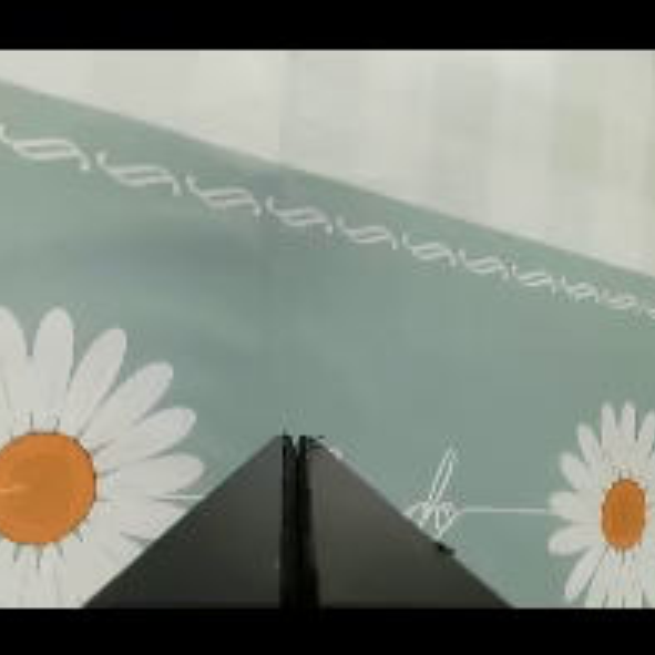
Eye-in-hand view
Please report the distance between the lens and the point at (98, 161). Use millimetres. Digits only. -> 286
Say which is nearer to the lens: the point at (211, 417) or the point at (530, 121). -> point at (211, 417)
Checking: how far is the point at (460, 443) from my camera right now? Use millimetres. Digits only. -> 379
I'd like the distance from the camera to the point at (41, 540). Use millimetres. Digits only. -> 269
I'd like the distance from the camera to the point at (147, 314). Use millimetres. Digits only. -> 294
